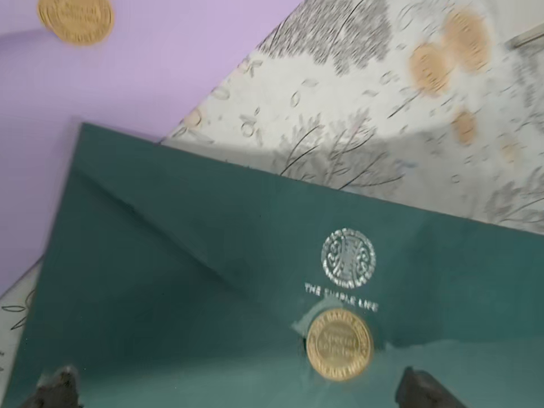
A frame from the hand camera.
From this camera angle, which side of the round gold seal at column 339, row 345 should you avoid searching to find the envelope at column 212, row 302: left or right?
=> right
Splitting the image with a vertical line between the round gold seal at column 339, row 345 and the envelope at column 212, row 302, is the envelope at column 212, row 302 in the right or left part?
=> left
